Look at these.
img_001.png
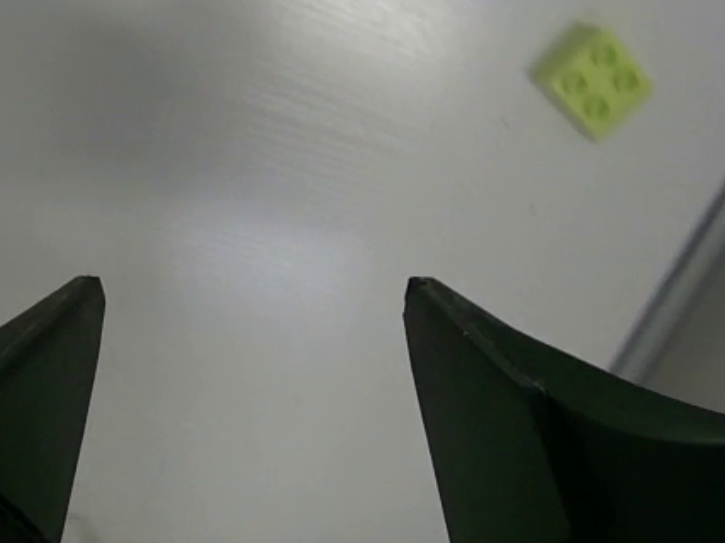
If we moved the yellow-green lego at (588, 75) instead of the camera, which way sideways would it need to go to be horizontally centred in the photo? left
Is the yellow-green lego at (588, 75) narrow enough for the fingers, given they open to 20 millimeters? no
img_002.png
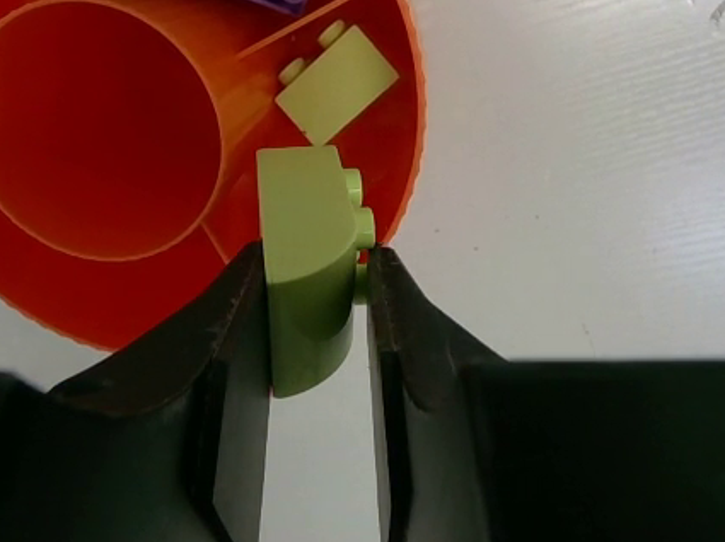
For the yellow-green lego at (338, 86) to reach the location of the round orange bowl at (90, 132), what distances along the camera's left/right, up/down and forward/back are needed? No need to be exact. left by 74 millimeters, down by 12 millimeters and forward by 14 millimeters
